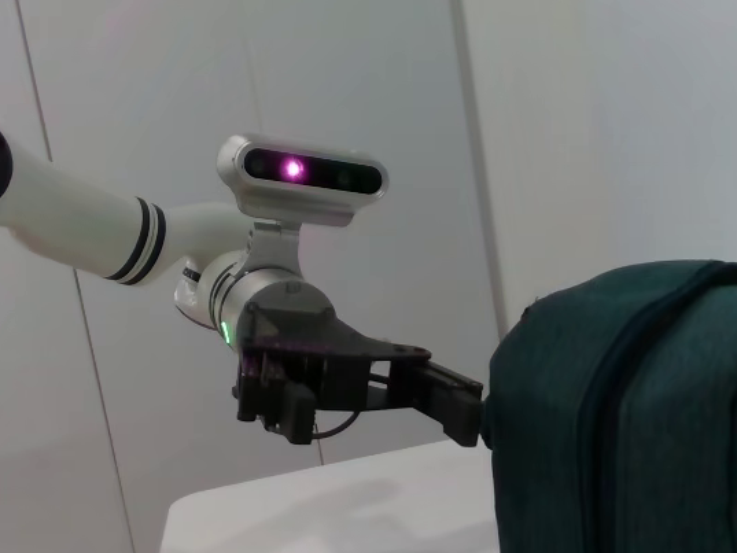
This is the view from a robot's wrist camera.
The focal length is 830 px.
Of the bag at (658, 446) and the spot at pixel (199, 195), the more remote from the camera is the spot at pixel (199, 195).
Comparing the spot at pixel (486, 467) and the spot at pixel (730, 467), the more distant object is the spot at pixel (486, 467).
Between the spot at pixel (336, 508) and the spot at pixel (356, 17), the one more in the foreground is the spot at pixel (336, 508).
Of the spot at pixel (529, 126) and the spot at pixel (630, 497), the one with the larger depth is the spot at pixel (529, 126).
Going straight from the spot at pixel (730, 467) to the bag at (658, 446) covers 2.8 centimetres.
